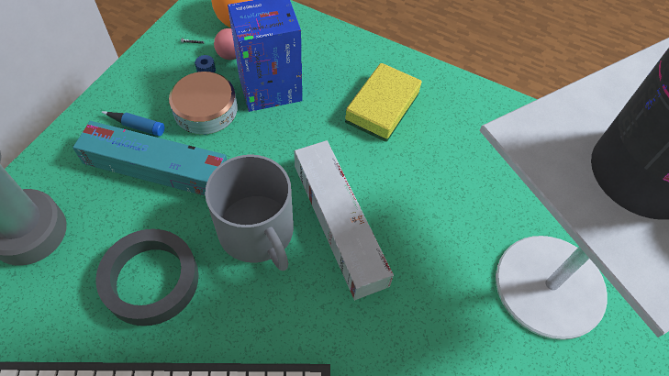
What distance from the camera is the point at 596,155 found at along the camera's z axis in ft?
1.26

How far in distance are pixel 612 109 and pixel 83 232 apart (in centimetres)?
56.4

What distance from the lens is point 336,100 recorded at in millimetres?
763

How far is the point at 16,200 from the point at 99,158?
11.9cm

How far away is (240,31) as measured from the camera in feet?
2.12

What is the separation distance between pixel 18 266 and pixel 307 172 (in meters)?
0.35

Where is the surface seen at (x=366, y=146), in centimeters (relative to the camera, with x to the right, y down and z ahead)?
(4.2, -5.5, 72.4)

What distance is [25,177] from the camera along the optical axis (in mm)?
679

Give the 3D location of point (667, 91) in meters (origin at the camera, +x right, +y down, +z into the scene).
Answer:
(0.184, -0.053, 0.308)

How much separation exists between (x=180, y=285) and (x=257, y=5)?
0.34 meters

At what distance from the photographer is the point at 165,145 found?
66.8 cm

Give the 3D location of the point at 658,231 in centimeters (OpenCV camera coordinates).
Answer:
(21.2, 2.9, 36.3)

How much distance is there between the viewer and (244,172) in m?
0.63

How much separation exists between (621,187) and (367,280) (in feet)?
0.94

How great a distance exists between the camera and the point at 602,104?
0.42 metres

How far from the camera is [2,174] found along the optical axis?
53.9 cm

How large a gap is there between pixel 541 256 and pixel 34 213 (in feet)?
1.89

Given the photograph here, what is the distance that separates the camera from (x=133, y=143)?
2.190ft
